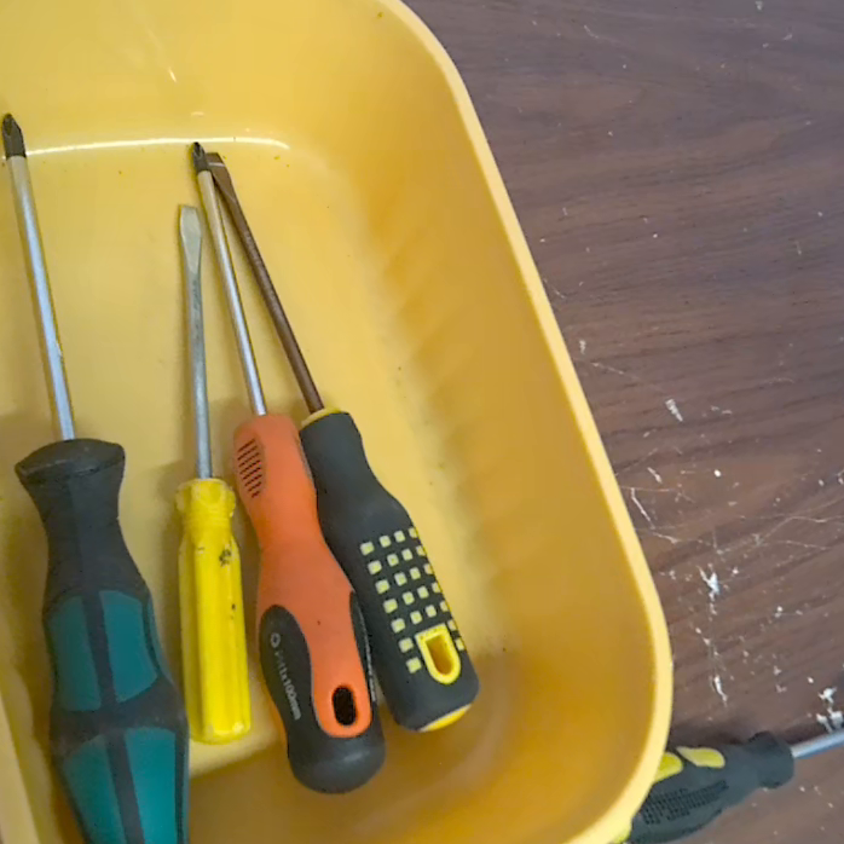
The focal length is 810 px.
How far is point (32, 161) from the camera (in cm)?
25.6
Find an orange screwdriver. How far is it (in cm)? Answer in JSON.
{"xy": [307, 610], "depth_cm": 21.7}
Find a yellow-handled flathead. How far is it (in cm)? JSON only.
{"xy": [211, 504], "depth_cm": 23.0}
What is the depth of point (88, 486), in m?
0.210
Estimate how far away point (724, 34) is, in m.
0.434
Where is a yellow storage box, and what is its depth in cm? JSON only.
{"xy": [145, 45], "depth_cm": 25.1}
